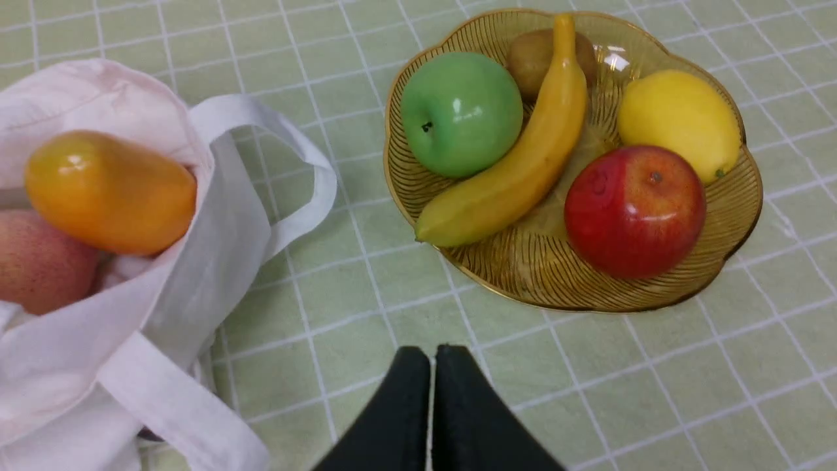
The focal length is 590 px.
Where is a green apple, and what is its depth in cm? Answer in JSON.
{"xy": [461, 114], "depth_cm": 36.0}
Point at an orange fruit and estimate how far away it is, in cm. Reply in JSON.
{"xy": [107, 192], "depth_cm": 28.5}
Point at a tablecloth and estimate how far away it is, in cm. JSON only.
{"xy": [367, 282], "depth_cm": 37.8}
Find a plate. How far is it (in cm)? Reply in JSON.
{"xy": [589, 302], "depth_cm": 36.2}
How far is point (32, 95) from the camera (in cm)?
33.8
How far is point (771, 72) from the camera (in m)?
0.50
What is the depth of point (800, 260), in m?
0.41
